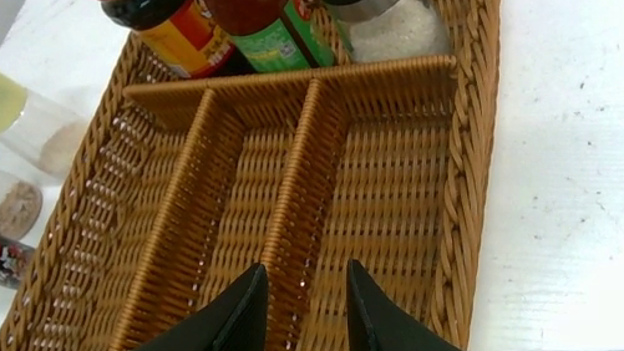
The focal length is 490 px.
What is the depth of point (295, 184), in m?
0.28
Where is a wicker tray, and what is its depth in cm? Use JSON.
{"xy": [308, 171], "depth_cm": 29.3}
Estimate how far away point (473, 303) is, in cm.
26.1
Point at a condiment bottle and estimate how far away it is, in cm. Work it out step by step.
Location: (34, 125)
Edges: (3, 144), (32, 91)
Span in the image = sqrt((32 - 3)**2 + (144 - 91)**2) = 60 px
Actual span ~ 5.1 cm
Depth = focal length * actual span / span in the image = 490 * 5.1 / 60 = 41.6 cm
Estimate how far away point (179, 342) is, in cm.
8.6
